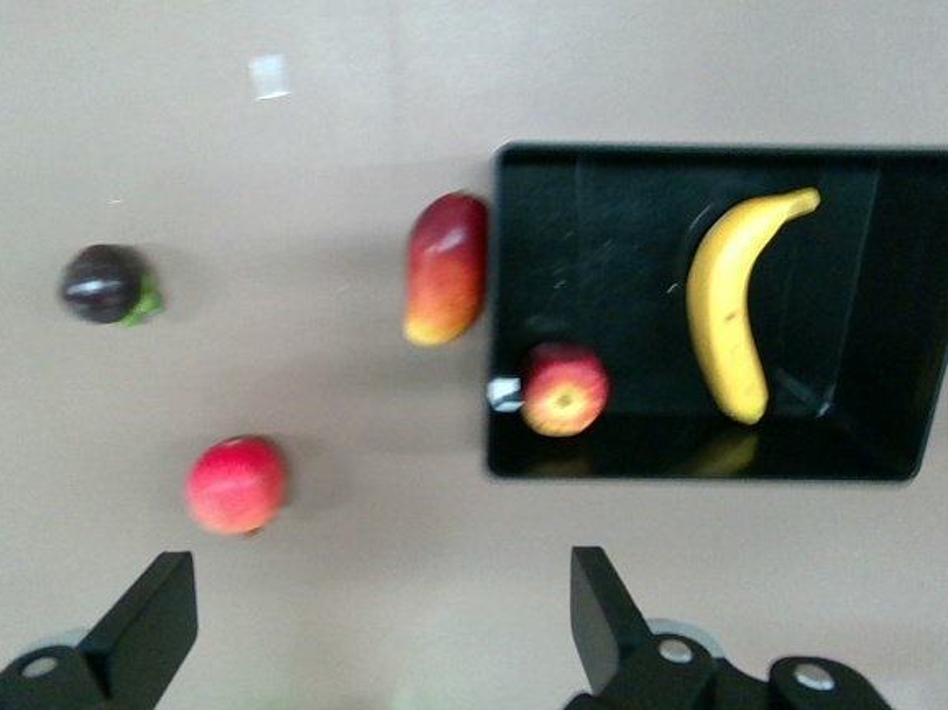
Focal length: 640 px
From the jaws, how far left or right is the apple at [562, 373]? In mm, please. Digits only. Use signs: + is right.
112
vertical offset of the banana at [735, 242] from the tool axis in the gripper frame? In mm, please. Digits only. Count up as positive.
95
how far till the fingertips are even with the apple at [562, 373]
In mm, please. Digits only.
318
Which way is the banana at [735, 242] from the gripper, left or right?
right
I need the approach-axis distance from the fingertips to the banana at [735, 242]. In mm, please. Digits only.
322
